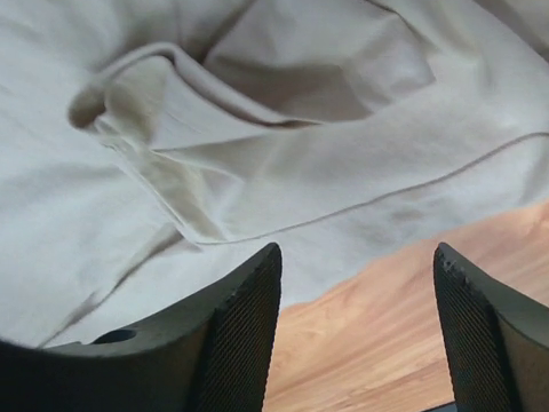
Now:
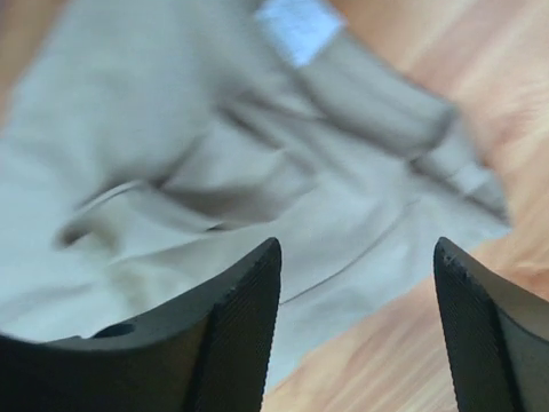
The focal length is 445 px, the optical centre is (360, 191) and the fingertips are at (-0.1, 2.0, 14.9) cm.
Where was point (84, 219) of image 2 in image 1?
[101, 89]
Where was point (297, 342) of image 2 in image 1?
[365, 249]
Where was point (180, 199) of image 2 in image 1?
[230, 78]
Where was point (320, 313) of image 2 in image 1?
[399, 221]
